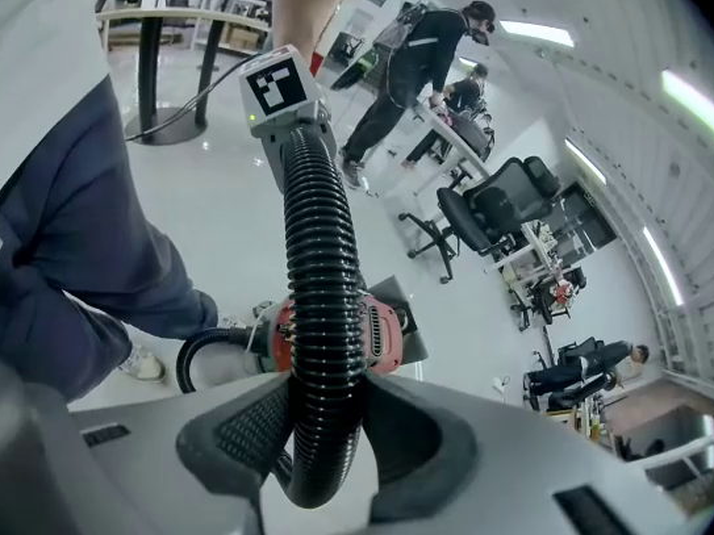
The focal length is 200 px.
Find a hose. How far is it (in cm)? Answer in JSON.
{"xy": [321, 318], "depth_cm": 9.6}
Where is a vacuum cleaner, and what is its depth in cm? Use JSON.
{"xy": [378, 331], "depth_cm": 38.6}
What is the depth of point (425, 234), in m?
1.707
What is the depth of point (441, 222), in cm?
182.0
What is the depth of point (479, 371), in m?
1.268
